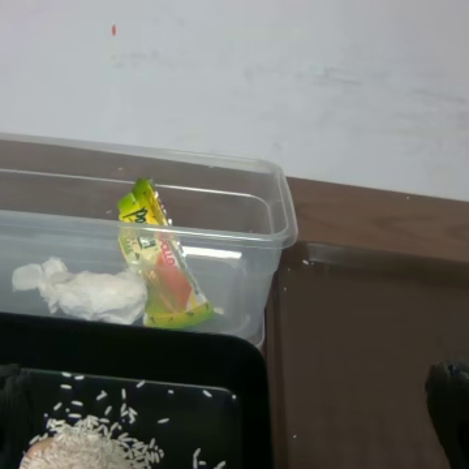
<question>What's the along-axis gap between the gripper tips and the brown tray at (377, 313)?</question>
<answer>235 mm</answer>
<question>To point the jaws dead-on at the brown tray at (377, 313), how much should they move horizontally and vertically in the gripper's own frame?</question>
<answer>Right: 131 mm, then down: 154 mm</answer>
